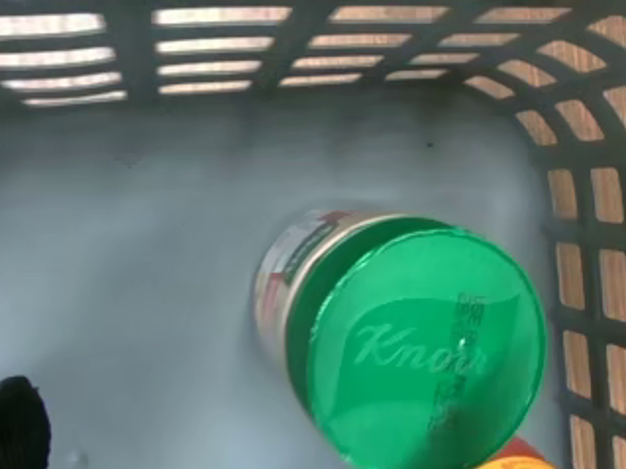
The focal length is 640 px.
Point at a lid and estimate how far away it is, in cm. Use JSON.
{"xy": [426, 352], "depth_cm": 15.6}
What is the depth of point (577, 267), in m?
0.241
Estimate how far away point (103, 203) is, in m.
0.210
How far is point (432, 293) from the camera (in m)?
0.155
